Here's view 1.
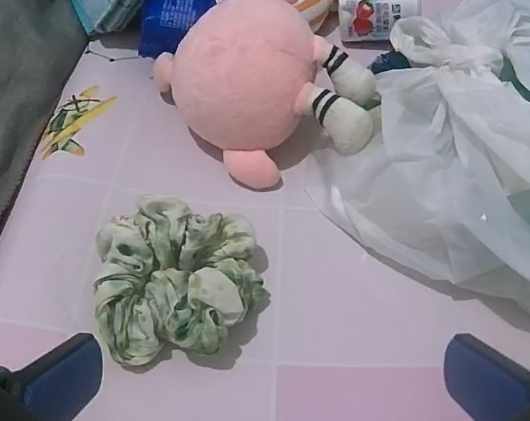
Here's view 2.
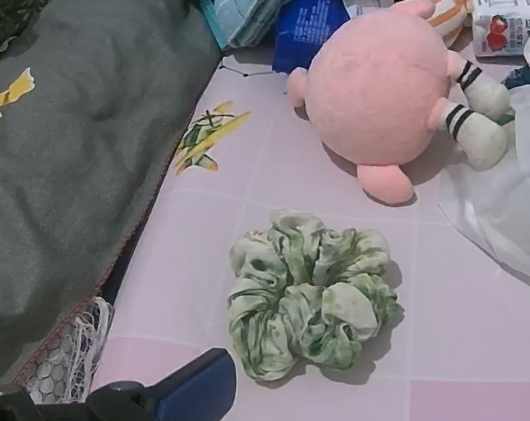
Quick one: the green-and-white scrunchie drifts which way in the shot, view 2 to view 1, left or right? Left.
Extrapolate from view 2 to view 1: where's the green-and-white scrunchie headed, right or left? Left.
